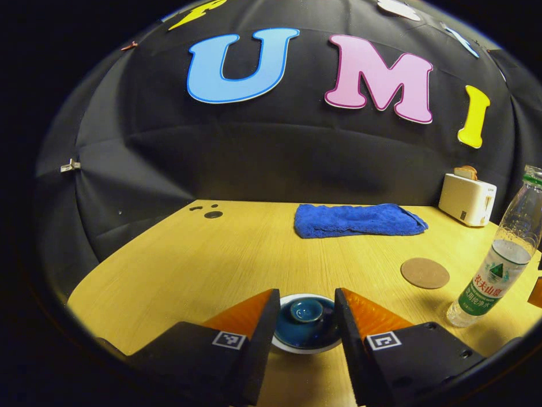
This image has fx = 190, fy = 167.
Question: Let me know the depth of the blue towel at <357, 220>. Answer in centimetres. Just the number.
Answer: 41

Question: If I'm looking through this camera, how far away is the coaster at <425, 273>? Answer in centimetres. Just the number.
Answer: 20

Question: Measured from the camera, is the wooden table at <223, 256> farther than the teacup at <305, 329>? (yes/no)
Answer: yes

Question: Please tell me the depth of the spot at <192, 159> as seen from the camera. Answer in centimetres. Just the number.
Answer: 53

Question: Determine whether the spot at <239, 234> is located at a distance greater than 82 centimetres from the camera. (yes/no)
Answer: no

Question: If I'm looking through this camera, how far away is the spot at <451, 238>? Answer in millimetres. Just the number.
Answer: 283

